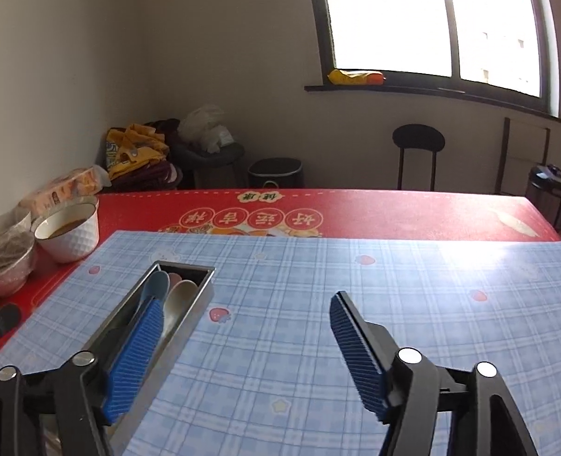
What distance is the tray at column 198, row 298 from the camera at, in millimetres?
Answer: Roughly 314 mm.
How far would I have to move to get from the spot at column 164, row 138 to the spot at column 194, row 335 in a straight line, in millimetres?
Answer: It comes to 972 mm.
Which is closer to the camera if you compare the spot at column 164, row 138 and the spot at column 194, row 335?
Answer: The spot at column 194, row 335 is closest.
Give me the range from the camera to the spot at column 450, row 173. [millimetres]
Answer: Looks like 1231 mm.
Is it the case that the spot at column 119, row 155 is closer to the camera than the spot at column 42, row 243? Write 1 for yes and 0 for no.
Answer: 0
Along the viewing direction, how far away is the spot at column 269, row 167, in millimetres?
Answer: Roughly 1233 mm.
